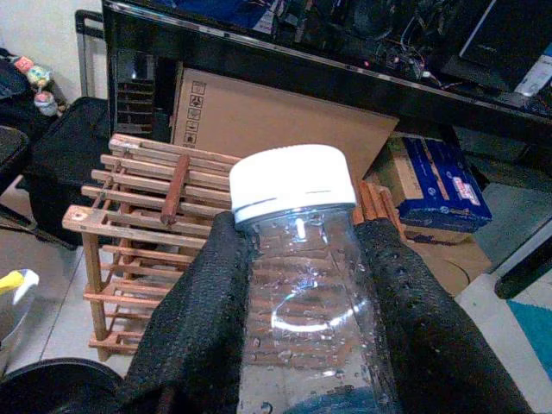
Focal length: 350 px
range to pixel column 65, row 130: 99 centimeters
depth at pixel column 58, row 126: 99 centimeters
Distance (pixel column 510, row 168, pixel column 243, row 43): 103 centimeters
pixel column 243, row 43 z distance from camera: 61 centimeters
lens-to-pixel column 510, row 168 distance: 116 centimeters
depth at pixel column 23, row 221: 70 centimeters
